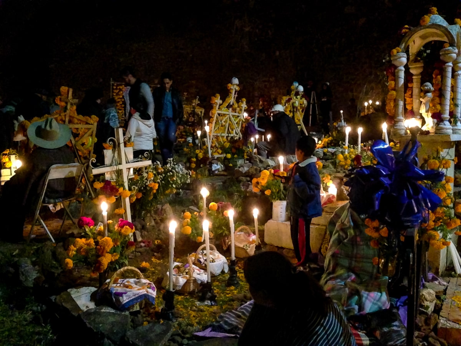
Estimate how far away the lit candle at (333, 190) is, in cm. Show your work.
Opposite edges: (332, 183), (335, 197)
Actual span ≈ 18.9 cm
Apparent span = √((335 − 332)² + (197 − 183)²) = 14 px
Focal length ≈ 390 px
Distance = focal length × actual span / apparent span = 390 × 18.9 / 14 = 526.5 cm
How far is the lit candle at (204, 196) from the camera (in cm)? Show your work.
Opposite edges: (202, 187), (205, 218)
Actual span ≈ 33.6 cm
Apparent span = √((205 − 202)² + (218 − 187)²) = 31 px
Distance = focal length × actual span / apparent span = 390 × 33.6 / 31 = 422.7 cm
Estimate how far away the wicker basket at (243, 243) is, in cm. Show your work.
Opposite edges: (244, 225), (244, 257)
Actual span ≈ 37.4 cm
Apparent span = 257 − 225 = 32 px
Distance = focal length × actual span / apparent span = 390 × 37.4 / 32 = 455.8 cm
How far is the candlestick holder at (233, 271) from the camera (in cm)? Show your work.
Opposite edges: (233, 259), (232, 286)
Actual span ≈ 25.8 cm
Apparent span = √((233 − 232)² + (286 − 259)²) = 27 px
Distance = focal length × actual span / apparent span = 390 × 25.8 / 27 = 372.7 cm
